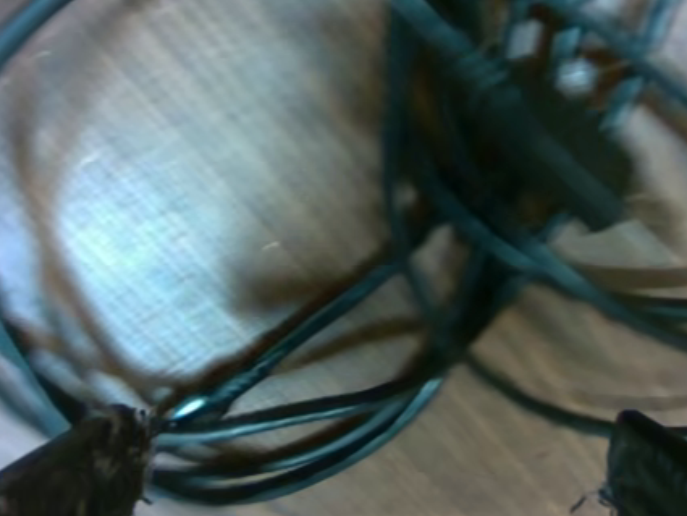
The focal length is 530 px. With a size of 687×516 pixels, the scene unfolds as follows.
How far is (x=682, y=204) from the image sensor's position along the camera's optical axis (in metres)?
0.111

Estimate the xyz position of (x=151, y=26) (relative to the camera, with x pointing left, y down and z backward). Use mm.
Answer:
(39, -47, -108)

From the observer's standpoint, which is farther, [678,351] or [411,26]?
[678,351]

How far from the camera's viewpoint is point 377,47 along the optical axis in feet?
0.346

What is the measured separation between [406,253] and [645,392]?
7.2 centimetres

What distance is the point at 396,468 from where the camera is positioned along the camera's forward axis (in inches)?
5.53

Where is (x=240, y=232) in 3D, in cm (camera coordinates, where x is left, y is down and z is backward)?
(2.3, -0.6, -12.2)

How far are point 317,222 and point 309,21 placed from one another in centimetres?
4.2

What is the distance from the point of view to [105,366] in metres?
0.136

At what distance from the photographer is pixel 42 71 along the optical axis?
11.3 centimetres

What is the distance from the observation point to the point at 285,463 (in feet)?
0.466

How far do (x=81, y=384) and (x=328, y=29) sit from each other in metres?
0.105

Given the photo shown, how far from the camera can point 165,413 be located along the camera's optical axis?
139 millimetres

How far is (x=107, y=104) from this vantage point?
114 mm

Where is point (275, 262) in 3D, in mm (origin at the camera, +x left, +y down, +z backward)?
(15, 1, -123)

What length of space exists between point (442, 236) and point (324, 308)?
33mm

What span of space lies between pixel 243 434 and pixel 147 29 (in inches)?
3.88

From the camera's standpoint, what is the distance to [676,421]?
0.425 feet

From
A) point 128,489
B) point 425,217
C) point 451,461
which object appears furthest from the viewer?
point 451,461

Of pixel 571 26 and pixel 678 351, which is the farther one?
pixel 678 351

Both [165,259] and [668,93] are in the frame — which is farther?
[165,259]

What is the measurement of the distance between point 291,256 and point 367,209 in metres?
0.021

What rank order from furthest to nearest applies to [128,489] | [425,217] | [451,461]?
[451,461] → [425,217] → [128,489]
